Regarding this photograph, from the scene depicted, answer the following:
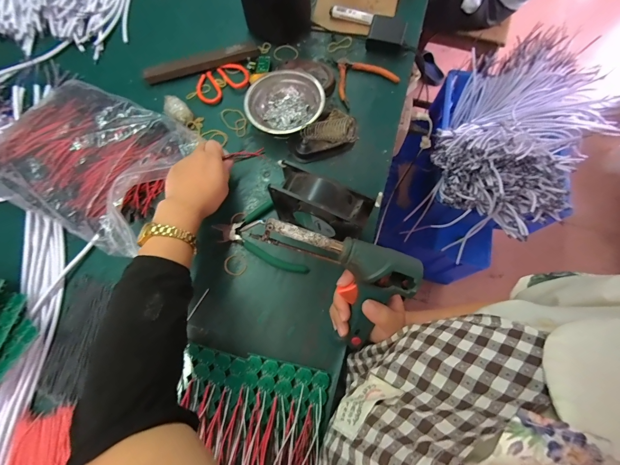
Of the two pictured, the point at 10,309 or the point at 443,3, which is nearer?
the point at 10,309

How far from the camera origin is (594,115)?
0.891 m

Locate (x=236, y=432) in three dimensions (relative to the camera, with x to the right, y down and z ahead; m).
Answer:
(-0.088, 0.238, 0.340)

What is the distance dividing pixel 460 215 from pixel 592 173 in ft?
3.939

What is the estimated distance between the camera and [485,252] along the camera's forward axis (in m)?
0.900

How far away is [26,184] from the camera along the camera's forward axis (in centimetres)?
39.8

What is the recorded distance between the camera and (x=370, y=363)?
350 millimetres

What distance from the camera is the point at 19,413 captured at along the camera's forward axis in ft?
1.158

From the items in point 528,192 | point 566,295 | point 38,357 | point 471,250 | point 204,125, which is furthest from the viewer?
point 471,250

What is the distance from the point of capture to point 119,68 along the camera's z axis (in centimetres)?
55.3

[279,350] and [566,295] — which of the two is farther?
[279,350]

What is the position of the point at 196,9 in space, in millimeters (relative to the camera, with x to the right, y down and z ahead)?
(-244, -481, 617)

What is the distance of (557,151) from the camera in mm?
844

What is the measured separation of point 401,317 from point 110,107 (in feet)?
1.681

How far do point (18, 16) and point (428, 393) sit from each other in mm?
932

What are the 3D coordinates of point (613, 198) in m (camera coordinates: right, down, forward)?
(1.476, -0.167, 1.392)

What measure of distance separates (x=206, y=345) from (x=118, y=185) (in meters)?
0.245

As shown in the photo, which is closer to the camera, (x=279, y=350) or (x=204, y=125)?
(x=279, y=350)

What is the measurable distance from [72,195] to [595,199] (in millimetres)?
2060

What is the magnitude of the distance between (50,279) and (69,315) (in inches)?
2.53

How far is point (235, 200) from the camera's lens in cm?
44.9

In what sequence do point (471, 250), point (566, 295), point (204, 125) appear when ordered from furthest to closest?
point (471, 250) > point (204, 125) > point (566, 295)

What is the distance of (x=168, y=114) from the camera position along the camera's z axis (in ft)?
1.535
